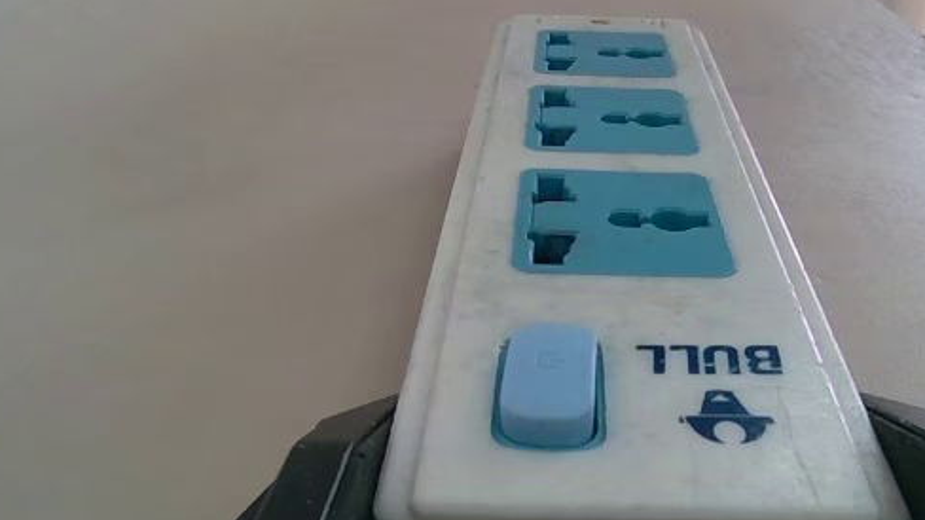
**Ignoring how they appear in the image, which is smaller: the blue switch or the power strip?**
The blue switch.

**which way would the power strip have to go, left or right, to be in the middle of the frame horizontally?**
Left.

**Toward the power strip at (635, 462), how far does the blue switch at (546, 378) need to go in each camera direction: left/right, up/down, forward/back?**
1.0 cm to the right, 0.9 cm down, 0.5 cm back.

